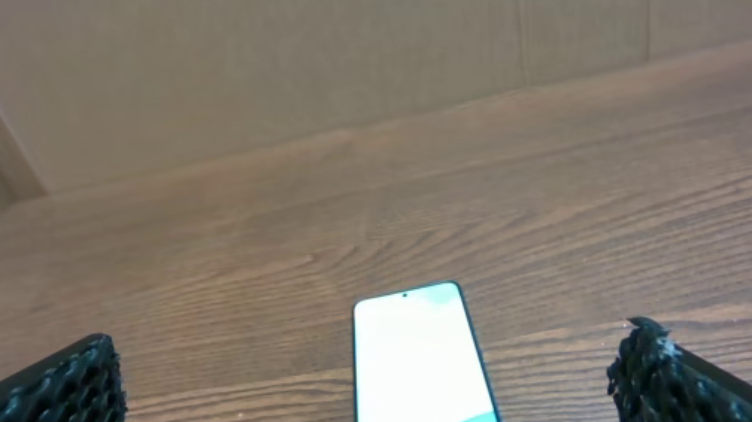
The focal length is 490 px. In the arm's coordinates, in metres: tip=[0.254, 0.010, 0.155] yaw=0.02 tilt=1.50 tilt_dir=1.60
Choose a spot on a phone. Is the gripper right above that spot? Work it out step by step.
Phone: at (428, 413)
Going straight down, the gripper lands: below the picture
Offset right in the picture ≈ 0.005 m
Offset up in the picture ≈ 0.094 m
Picture right, in the arm's axes = (cos(yaw), sin(yaw)) = (cos(0.02), sin(0.02)) = (1.000, 0.020)
Picture up, in the arm's axes = (-sin(yaw), cos(yaw)) = (-0.020, 1.000)
Move = offset right · picture right + offset up · picture up = 0.005 · (1.000, 0.020) + 0.094 · (-0.020, 1.000) = (0.003, 0.094) m
Goal = tip + move = (0.254, 0.010) + (0.003, 0.094) = (0.257, 0.104) m
Length of the move = √(0.003² + 0.094²) = 0.094 m
Lined up (within 0.02 m)? 0.094 ≥ 0.02, so no
